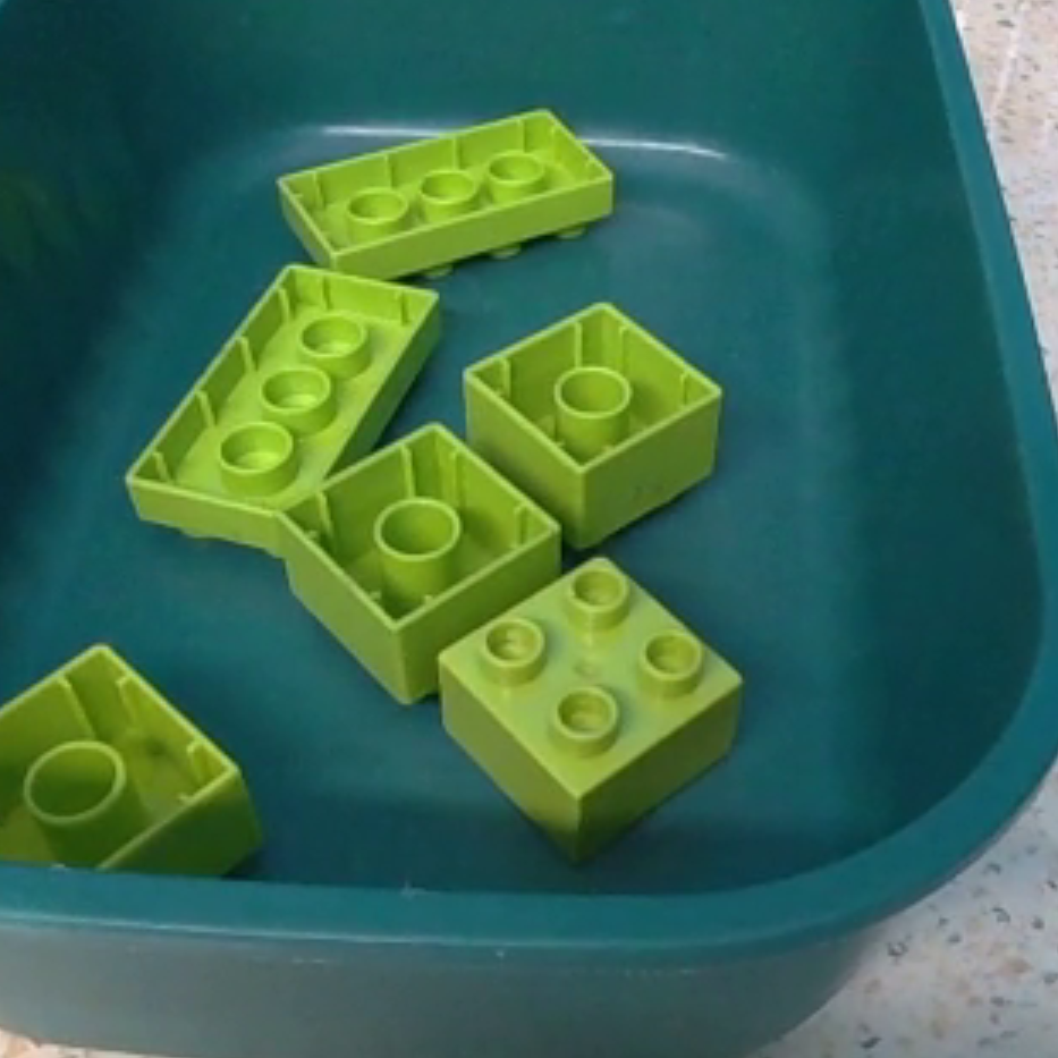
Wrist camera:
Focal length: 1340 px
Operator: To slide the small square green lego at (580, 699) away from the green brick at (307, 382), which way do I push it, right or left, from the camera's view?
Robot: Right
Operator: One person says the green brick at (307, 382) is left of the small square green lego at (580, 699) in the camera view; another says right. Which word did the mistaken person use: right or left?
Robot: Right
